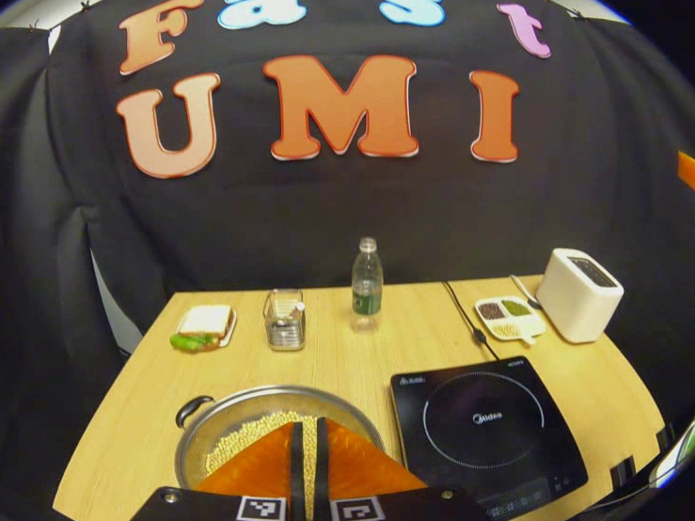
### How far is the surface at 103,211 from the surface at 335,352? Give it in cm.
They're about 73.0 cm apart.

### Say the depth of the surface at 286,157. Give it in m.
Maybe 0.617 m.

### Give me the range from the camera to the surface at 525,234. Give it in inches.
I'd estimate 26.9 in.

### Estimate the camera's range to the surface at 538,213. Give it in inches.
Estimated at 25.4 in.

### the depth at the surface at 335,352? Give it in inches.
Looks like 20.7 in.

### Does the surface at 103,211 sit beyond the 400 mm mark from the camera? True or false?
true

